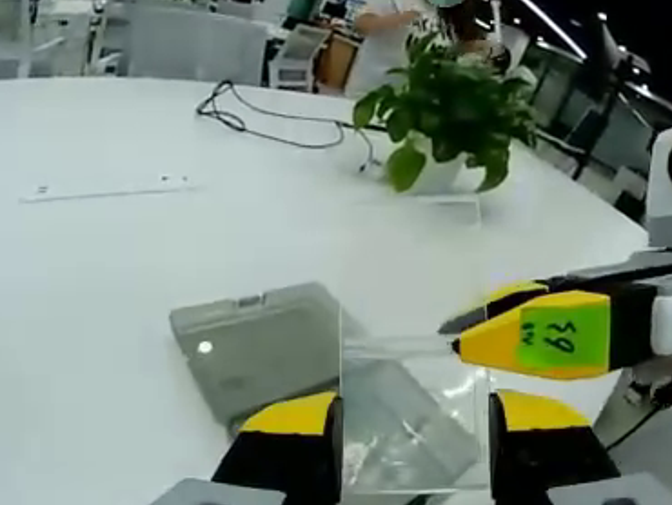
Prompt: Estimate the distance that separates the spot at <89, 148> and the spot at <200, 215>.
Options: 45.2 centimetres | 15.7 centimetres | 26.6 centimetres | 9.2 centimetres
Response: 26.6 centimetres

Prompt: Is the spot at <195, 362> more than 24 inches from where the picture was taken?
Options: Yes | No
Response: No

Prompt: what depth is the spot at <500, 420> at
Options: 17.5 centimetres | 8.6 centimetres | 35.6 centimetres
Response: 8.6 centimetres

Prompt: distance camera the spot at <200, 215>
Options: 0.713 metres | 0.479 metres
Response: 0.479 metres

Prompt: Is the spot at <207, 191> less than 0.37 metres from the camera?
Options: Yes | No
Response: No

